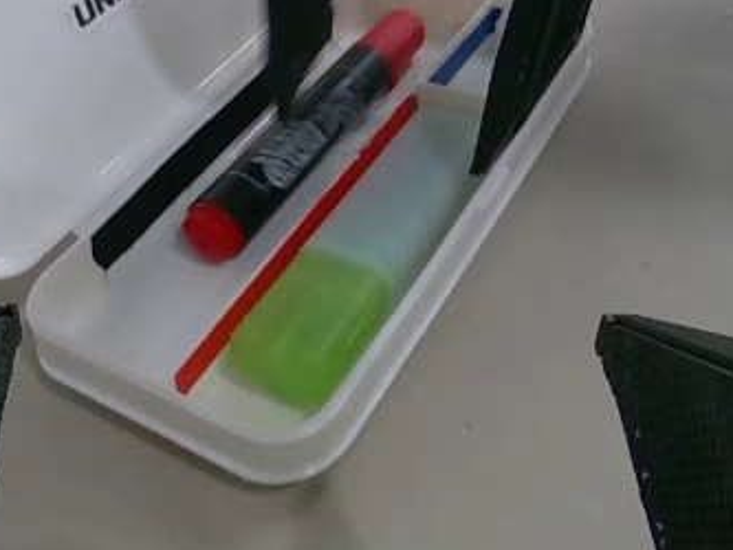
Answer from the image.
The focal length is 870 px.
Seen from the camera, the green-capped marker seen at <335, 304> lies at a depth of 21.9 cm.
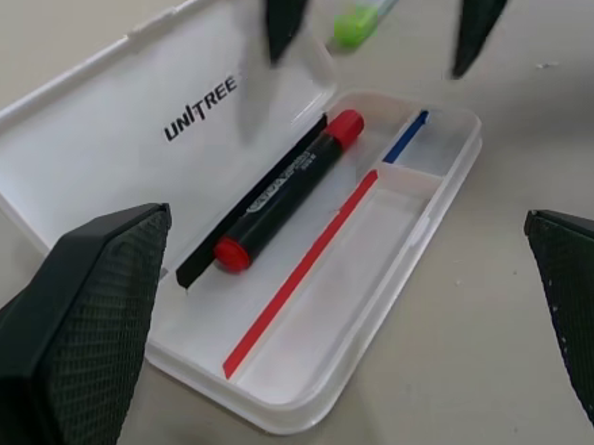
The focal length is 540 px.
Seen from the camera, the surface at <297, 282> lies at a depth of 23.6 cm.
